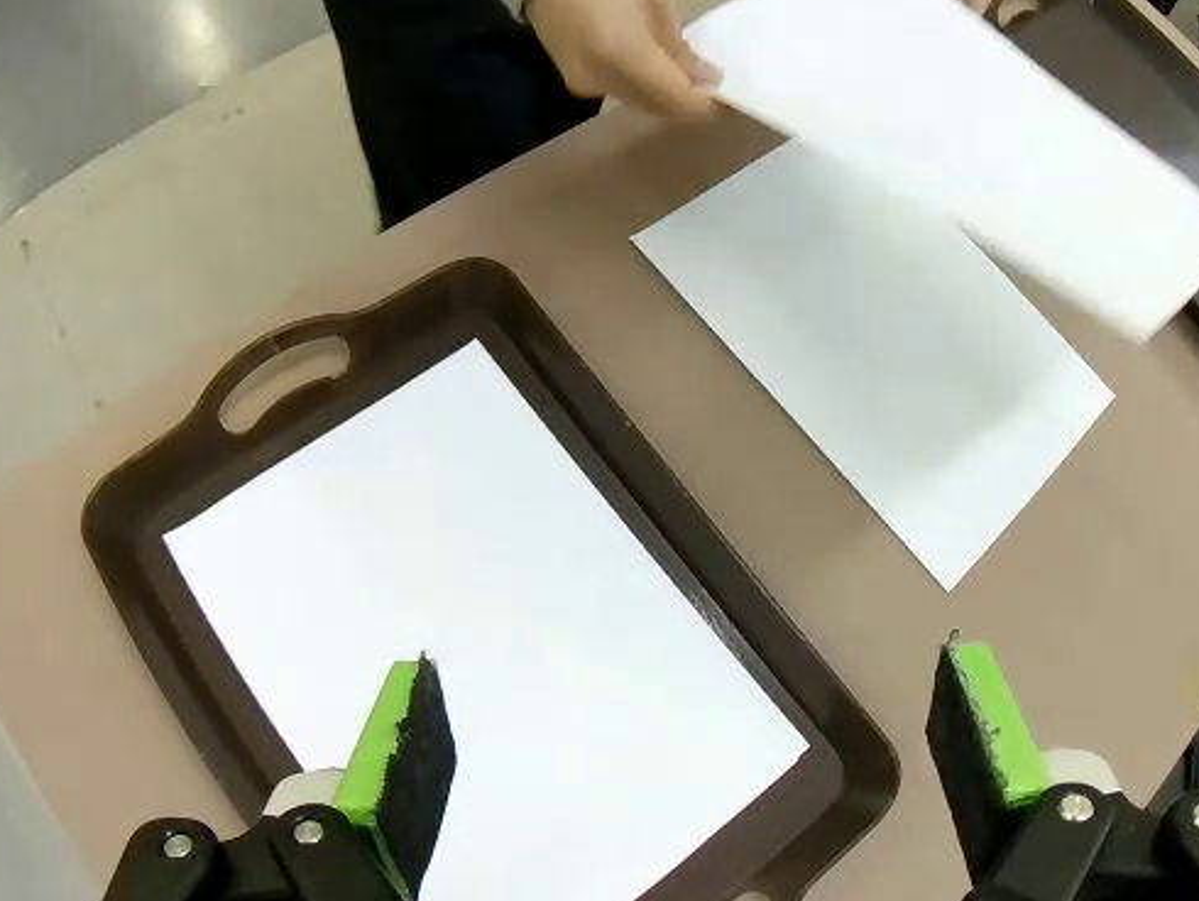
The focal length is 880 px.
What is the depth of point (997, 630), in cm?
50.2
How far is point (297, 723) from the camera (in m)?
0.403
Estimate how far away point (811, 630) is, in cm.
48.2
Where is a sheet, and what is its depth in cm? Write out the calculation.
Location: (894, 341)
Edges: (741, 171), (1031, 493)
Apparent span = sqrt((1031 - 741)^2 + (493 - 171)^2) = 433 px
Physical span ≈ 29.3 cm
Depth = focal length * physical span / apparent span = 880 * 29.3 / 433 = 59.5 cm
